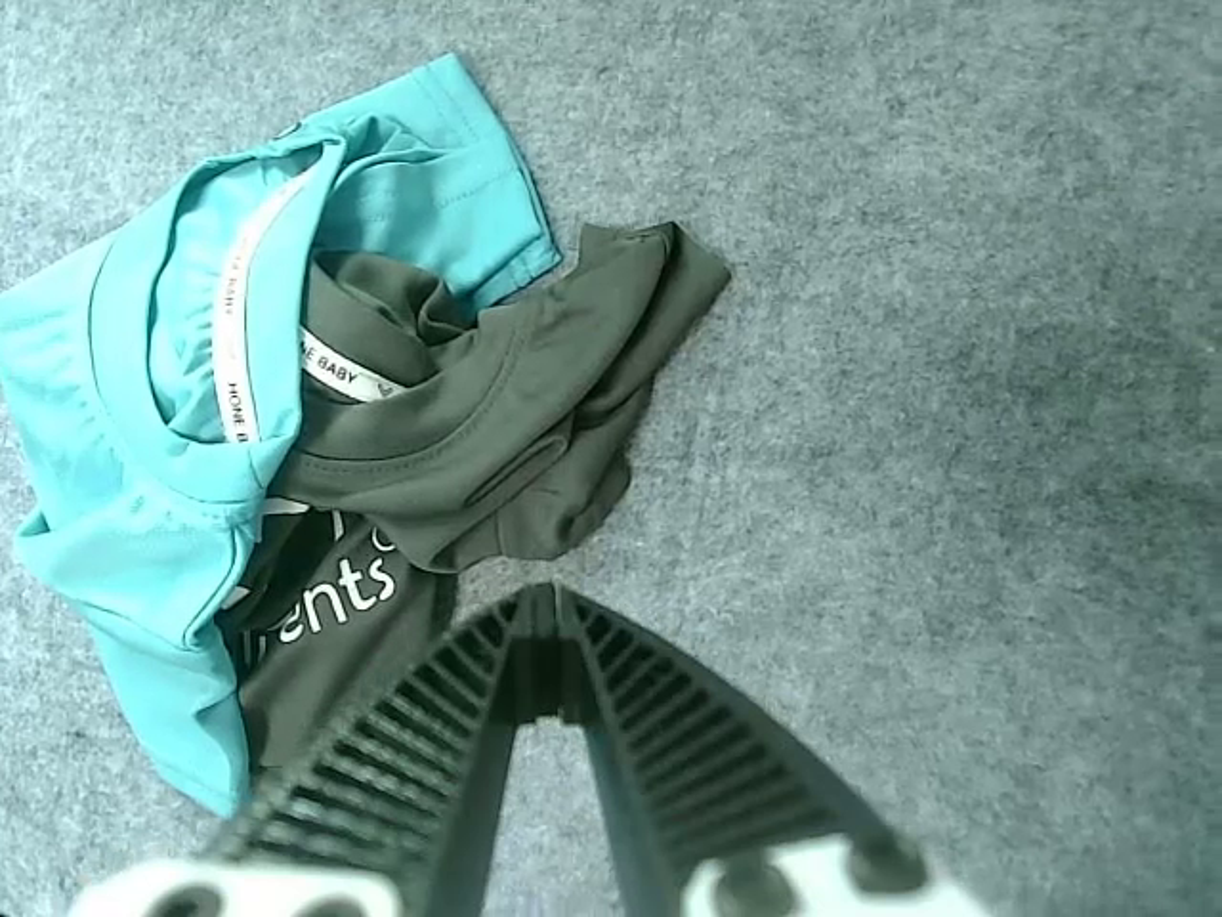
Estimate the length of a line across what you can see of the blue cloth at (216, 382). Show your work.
True span ≈ 21.4 cm
Endpoints: (82, 614), (393, 81)
Apparent span = √((393 − 82)² + (614 − 81)²) = 617 px
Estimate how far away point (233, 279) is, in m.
0.263
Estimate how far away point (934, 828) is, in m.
0.256
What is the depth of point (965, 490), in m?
0.267
